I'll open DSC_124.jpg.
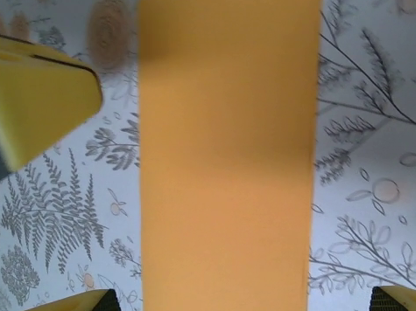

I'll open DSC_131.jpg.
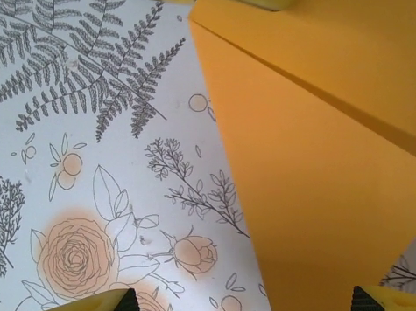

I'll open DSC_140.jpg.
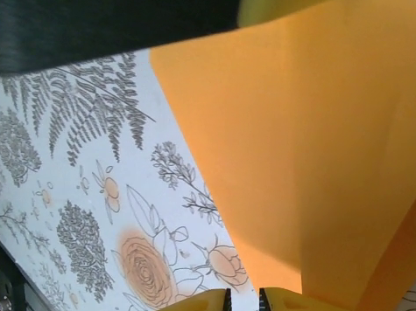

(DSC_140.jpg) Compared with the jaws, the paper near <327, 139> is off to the right.
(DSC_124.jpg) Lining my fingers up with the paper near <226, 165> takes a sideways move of 0.8cm left.
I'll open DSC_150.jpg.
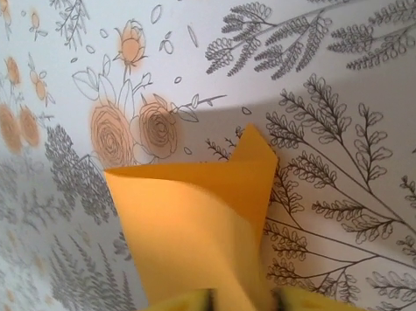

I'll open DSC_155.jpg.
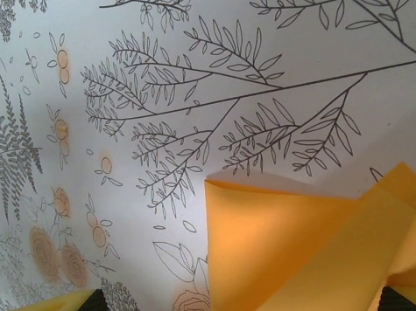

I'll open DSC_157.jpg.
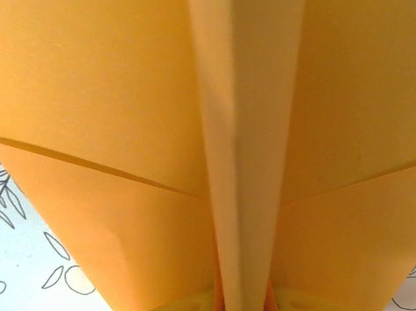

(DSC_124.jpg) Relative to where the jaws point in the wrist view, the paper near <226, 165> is 0.7cm up.
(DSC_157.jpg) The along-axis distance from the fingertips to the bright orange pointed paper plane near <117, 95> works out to 0.5cm.
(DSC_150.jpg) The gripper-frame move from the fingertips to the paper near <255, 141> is 0.4cm right, 3.0cm up and 4.8cm forward.
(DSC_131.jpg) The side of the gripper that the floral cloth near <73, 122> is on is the left.
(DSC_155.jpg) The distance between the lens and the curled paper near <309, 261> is 8.9cm.
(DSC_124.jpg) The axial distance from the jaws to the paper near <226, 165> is 7.8cm.
